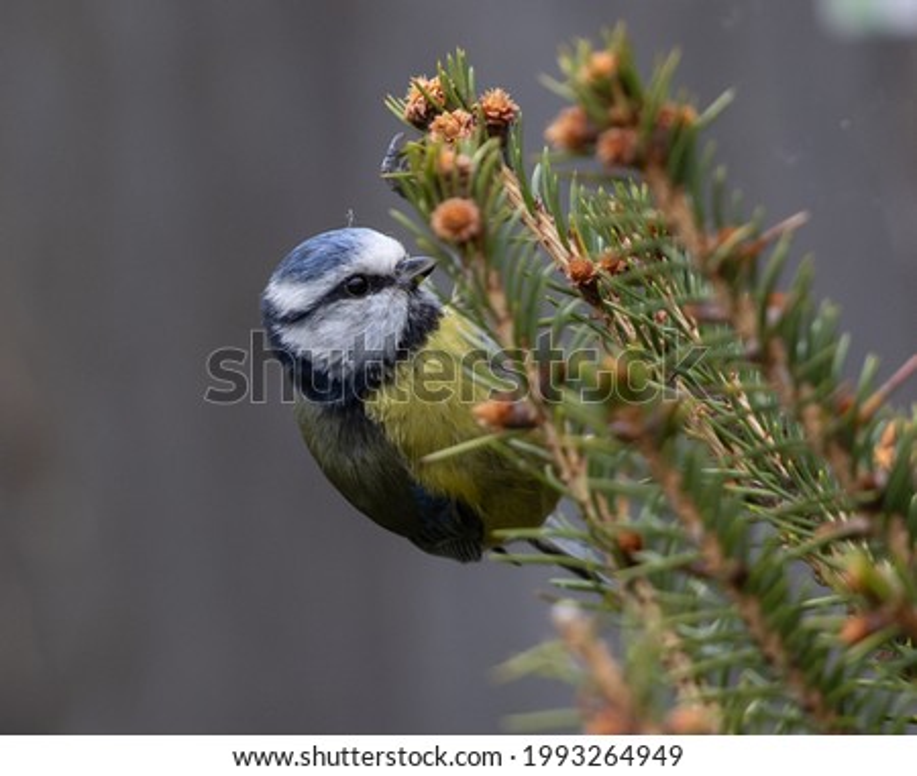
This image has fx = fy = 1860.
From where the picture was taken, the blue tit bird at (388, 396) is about 34.8 centimeters away.
